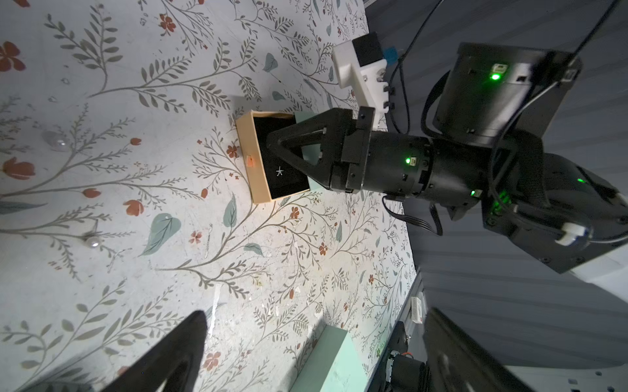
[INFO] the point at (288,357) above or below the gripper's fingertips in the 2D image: below
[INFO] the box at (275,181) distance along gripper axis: 16cm
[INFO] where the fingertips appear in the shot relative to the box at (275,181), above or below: below
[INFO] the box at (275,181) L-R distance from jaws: left: 4cm
